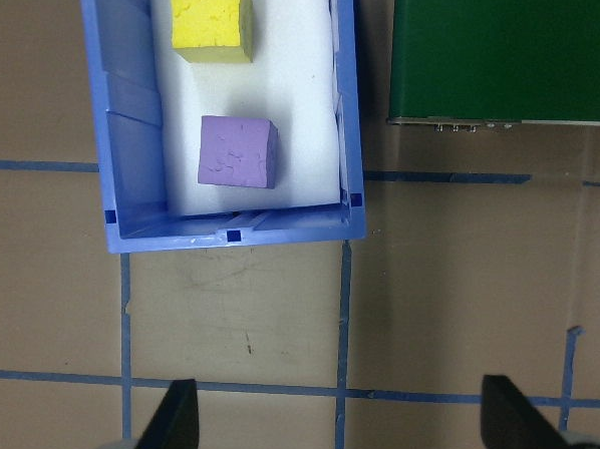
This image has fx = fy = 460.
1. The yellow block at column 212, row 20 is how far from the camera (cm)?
38.1 cm.
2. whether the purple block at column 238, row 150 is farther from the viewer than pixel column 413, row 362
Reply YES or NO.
NO.
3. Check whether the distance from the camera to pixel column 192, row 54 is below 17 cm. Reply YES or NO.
NO.
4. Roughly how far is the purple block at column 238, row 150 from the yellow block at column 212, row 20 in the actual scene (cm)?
10.8 cm.
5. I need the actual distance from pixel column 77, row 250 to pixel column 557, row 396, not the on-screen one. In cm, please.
54.1 cm.
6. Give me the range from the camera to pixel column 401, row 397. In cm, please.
50.4 cm.
